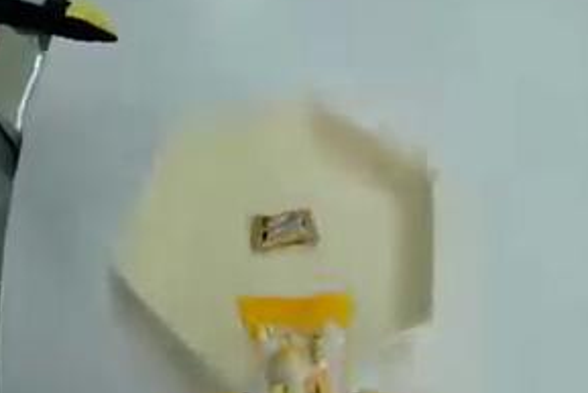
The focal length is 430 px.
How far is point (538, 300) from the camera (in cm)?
27.3
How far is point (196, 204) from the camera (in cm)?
30.8
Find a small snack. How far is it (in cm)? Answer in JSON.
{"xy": [287, 229], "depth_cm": 29.2}
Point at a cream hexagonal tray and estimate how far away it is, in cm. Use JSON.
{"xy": [239, 165], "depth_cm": 33.1}
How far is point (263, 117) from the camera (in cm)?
33.4
